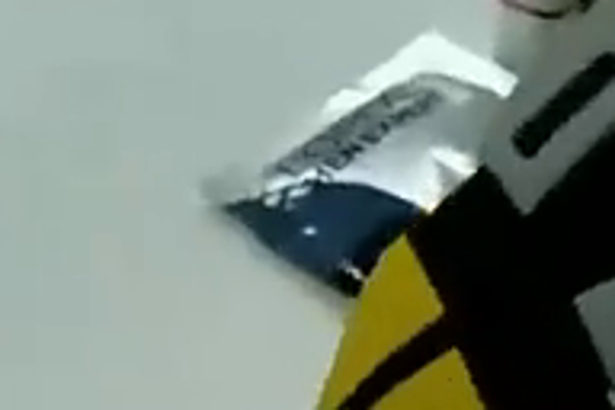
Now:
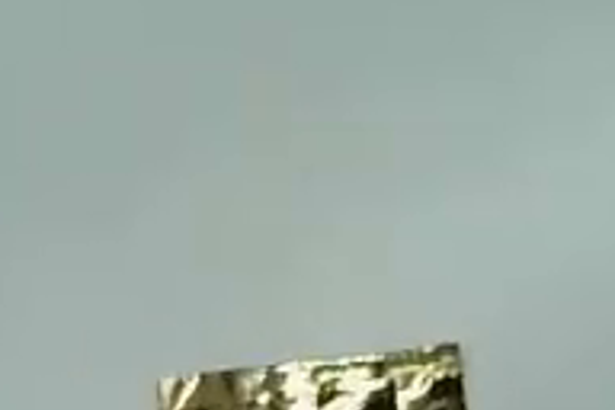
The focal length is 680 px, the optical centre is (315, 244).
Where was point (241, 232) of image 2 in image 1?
out of view
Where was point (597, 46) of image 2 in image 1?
[31, 5]
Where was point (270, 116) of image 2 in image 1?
out of view
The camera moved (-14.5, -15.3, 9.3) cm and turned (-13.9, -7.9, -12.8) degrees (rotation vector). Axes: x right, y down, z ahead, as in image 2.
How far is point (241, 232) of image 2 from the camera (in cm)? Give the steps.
In image 1: out of view, so can't triangulate
Depth by eye ≈ 15.5 cm
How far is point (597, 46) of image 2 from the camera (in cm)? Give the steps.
In image 1: (31, 5)
Lens distortion: too large to triangulate
Depth by eye ≈ 18.0 cm
